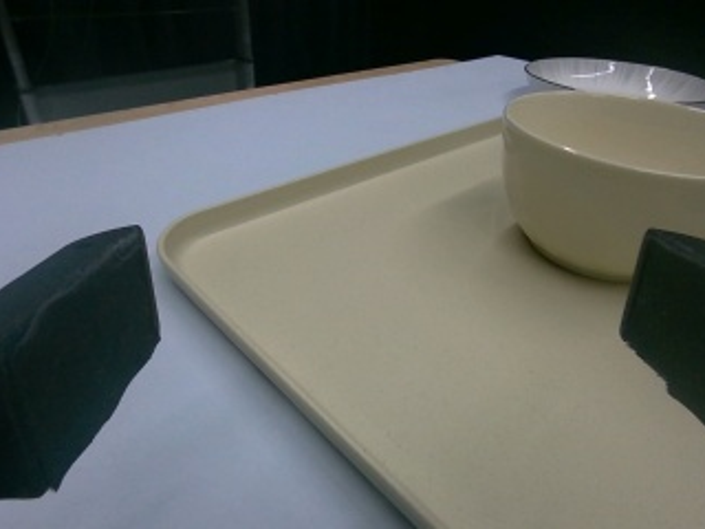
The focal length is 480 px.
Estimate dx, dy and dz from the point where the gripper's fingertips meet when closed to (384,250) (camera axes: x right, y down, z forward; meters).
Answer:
(0.005, -0.014, 0.130)

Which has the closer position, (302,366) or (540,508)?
(540,508)

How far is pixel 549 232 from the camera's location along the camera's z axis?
0.219 metres

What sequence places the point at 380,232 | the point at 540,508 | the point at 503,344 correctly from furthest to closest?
the point at 380,232
the point at 503,344
the point at 540,508

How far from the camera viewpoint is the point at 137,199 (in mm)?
280

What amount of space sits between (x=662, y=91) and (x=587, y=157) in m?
0.399

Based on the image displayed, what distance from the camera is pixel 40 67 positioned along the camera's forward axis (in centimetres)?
136.0

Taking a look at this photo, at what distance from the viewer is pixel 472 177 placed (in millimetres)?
325

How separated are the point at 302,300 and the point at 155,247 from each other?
8.7 centimetres

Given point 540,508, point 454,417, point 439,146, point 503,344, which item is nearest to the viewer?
point 540,508

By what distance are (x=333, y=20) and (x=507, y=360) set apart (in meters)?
1.371

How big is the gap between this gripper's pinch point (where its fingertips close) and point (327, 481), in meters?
0.066

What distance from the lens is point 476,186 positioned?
1.021ft

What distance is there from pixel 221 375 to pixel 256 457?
1.45 inches

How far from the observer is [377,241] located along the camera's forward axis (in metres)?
0.250

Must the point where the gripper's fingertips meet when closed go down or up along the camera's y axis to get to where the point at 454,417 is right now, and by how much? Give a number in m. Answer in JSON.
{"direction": "down", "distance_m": 0.045}

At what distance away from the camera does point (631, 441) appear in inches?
6.04

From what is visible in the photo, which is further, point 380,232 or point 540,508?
point 380,232

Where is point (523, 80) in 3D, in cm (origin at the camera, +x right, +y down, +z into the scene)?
(21.2, -22.8, 58.7)

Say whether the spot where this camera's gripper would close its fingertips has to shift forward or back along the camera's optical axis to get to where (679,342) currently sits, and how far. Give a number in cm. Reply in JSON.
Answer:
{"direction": "back", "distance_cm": 4.4}

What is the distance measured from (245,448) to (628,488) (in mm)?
115

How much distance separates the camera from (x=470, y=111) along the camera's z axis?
46.2cm

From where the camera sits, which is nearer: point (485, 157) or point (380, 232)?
point (380, 232)

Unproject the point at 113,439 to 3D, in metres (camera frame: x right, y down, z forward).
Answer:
(-0.074, 0.054, 0.148)

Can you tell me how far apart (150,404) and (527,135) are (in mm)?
179

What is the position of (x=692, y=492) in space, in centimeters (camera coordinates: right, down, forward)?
(10.1, 6.7, 13.9)

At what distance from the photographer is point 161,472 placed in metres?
0.139
